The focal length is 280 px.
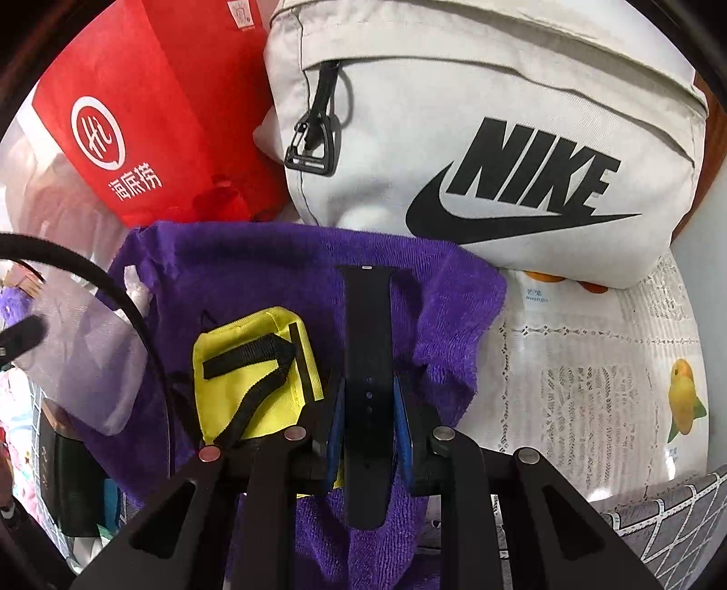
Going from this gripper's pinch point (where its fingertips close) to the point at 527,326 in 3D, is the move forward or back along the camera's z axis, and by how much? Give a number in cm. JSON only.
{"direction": "forward", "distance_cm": 2.5}

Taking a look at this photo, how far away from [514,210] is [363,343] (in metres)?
0.100

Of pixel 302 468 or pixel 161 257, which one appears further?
pixel 161 257

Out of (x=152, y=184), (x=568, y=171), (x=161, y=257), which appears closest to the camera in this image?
(x=568, y=171)

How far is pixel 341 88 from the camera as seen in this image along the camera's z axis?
0.107 m

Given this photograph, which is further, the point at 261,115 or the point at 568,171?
the point at 261,115

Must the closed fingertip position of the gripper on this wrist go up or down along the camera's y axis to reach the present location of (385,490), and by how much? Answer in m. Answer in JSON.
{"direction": "down", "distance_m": 0.036}

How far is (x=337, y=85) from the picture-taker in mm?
107

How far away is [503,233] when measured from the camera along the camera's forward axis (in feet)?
0.438

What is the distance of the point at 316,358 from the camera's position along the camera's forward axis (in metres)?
0.155

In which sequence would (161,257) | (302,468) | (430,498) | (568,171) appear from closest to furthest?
(302,468), (568,171), (430,498), (161,257)

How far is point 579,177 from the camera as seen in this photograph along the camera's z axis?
0.098 m

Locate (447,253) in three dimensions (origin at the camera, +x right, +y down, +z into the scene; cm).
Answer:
(4.1, -3.0, 14.2)

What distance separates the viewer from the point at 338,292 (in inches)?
6.74

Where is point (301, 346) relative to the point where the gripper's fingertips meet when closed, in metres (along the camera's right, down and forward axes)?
(-0.037, -0.016, 0.015)

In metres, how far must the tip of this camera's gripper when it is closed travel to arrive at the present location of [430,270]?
0.066

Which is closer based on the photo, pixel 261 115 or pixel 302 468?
pixel 302 468

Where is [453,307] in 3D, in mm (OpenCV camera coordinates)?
(40, -1, 129)

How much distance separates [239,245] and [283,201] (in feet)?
0.199

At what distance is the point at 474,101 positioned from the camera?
93 mm

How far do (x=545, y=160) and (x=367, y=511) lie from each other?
0.173 m

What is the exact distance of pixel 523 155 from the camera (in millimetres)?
102

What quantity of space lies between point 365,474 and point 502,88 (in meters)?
0.177

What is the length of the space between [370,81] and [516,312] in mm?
155

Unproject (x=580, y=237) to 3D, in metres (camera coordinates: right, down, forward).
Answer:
(0.121, -0.041, 0.123)

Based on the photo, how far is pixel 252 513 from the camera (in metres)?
0.047

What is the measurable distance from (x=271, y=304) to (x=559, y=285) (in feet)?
0.648
